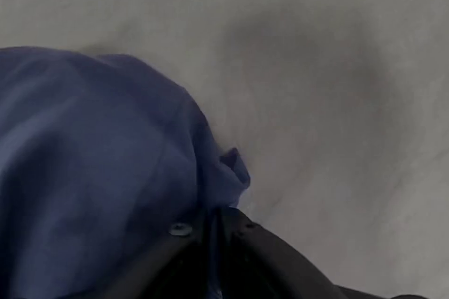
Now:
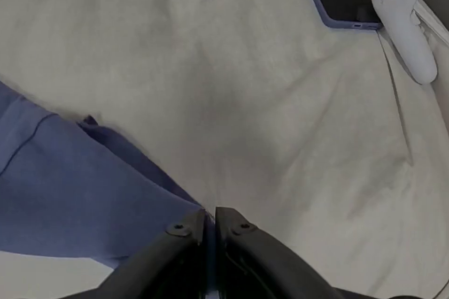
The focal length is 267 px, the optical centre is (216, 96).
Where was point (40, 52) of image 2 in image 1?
[419, 223]
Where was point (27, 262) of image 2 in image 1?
out of view
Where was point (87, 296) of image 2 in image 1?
on the gripper
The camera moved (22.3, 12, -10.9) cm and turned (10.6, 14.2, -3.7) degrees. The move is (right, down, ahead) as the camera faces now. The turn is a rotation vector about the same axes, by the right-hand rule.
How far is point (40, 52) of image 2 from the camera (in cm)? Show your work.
Same point in image 1: (419, 223)
Lens distortion: too large to triangulate
Estimated depth ≈ 20.4 cm
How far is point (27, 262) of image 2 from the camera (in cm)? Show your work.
Same point in image 1: out of view, so can't triangulate
Estimated depth ≈ 12.5 cm
